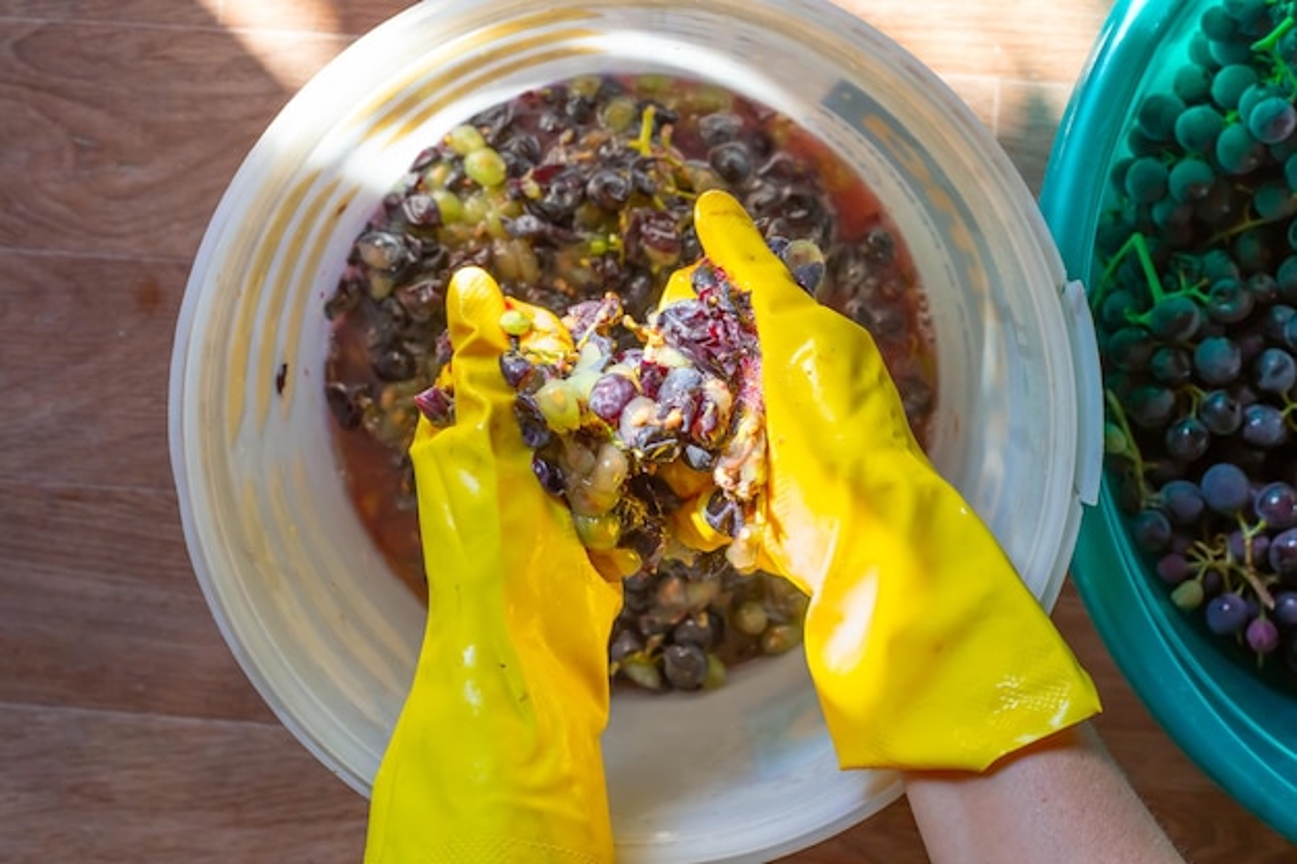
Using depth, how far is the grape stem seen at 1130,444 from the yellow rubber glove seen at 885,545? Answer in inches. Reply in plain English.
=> As the crow flies, the grape stem seen at 1130,444 to the yellow rubber glove seen at 885,545 is 5.8 inches.
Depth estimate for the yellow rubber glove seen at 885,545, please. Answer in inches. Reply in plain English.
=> Judging by eye, the yellow rubber glove seen at 885,545 is 25.4 inches from the camera.
